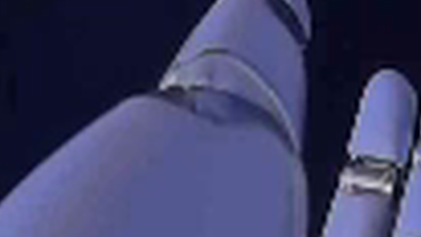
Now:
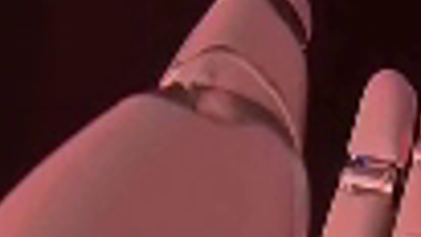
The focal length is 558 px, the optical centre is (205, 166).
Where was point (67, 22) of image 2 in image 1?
[75, 21]
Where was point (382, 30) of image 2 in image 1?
[383, 31]
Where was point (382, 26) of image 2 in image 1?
[383, 27]
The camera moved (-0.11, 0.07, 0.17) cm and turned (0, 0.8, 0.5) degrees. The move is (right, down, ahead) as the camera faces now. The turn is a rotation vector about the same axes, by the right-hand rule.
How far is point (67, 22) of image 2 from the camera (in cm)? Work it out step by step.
Match in image 1: (75, 21)
Lens distortion: too large to triangulate
Depth ~ 63.3 cm
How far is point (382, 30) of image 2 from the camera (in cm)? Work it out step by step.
Match in image 1: (383, 31)
Lens distortion: too large to triangulate
Depth ~ 54.6 cm
